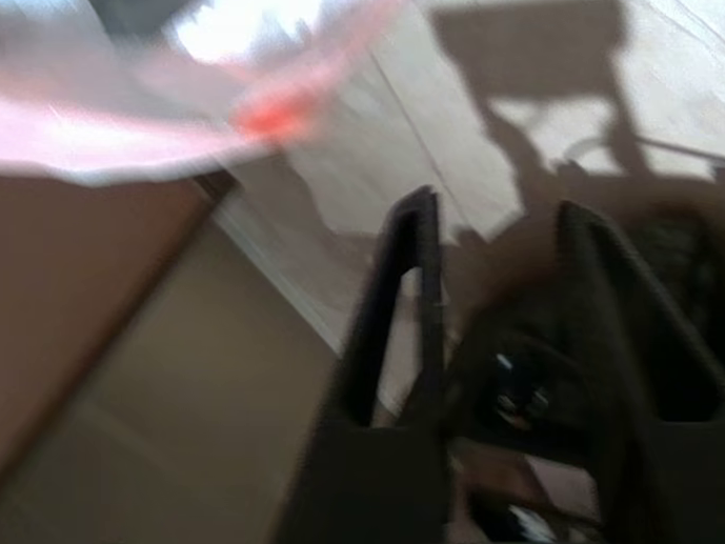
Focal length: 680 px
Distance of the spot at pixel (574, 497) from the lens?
49.4 cm
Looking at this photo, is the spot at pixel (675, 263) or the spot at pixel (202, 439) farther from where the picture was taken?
The spot at pixel (202, 439)
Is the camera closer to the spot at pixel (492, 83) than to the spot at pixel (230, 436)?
Yes
